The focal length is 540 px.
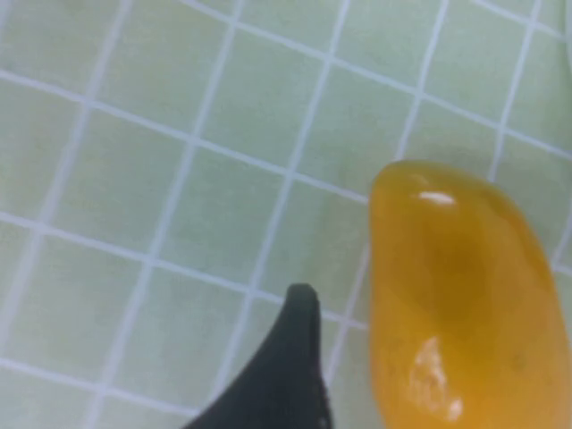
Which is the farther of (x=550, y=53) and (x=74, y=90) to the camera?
(x=550, y=53)

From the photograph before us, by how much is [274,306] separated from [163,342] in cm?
4.6

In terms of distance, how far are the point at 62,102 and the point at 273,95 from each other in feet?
0.27

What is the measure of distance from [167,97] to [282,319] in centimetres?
14.2

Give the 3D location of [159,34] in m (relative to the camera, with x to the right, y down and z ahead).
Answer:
(-0.049, -0.075, 0.214)

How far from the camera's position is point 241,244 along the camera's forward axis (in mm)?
217

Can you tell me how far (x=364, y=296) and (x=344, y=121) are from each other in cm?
7.4

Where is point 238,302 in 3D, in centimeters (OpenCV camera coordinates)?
(-1.8, 3.1, 21.7)

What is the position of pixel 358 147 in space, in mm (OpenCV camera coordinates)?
(31, -33, 228)

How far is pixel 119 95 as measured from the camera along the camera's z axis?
211 millimetres

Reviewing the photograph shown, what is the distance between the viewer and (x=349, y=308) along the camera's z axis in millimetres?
225

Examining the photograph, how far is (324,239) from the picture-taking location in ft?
0.73

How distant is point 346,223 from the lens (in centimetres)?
22.5

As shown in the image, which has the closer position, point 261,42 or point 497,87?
point 261,42

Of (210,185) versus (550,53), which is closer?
(210,185)

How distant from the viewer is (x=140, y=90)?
0.21 meters

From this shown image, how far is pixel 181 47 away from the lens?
215 millimetres

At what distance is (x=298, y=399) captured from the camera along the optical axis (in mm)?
68

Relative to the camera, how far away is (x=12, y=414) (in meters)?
0.20

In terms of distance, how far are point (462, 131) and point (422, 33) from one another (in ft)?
0.15

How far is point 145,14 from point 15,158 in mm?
74

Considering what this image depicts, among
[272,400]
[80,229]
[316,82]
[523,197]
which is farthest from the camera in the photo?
[523,197]

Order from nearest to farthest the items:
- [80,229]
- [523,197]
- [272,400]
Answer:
[272,400], [80,229], [523,197]
